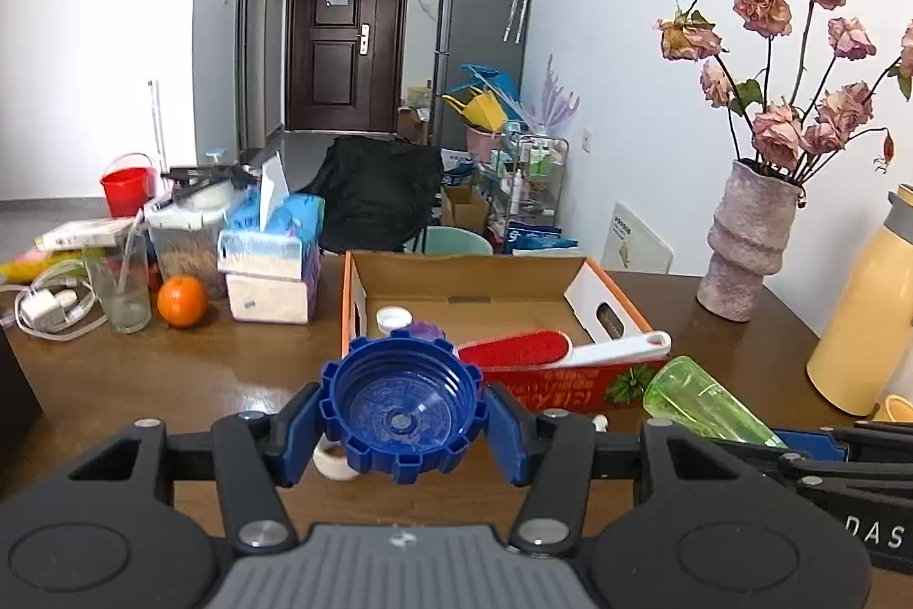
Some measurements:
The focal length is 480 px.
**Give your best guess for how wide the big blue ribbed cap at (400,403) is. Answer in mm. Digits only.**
48

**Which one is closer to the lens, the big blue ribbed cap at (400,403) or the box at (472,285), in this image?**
big blue ribbed cap

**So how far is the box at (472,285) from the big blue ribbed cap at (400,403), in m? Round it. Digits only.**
0.49

